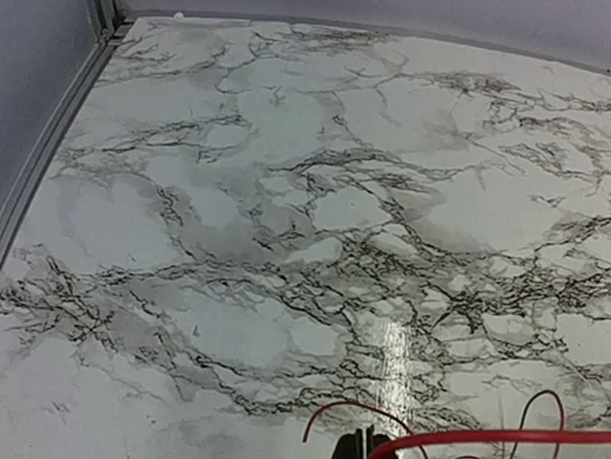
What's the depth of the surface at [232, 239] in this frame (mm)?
336 mm
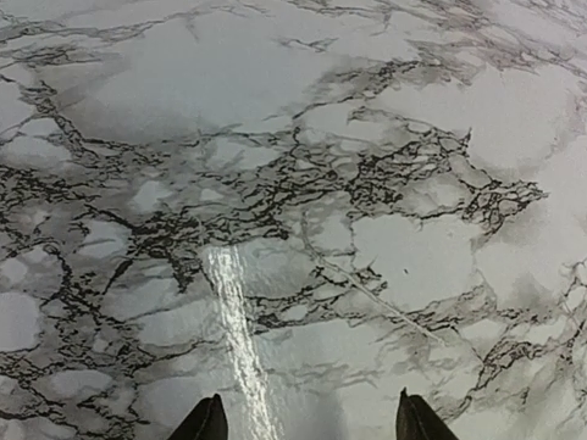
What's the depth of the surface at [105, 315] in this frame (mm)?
125 mm
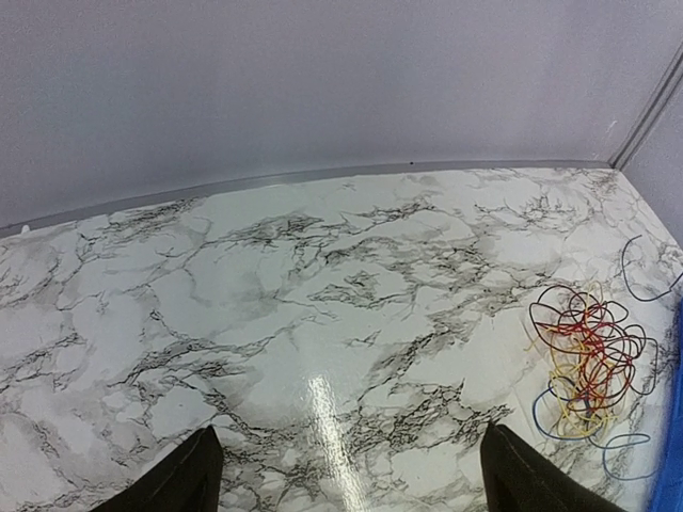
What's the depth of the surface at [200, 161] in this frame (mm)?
395 mm
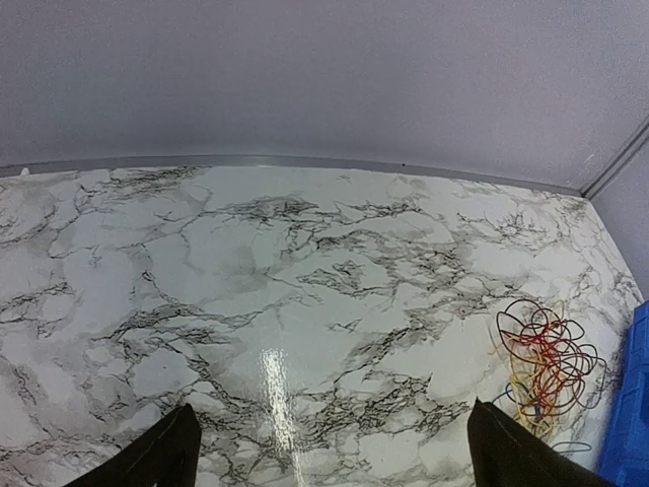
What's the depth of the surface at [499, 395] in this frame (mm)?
315 mm
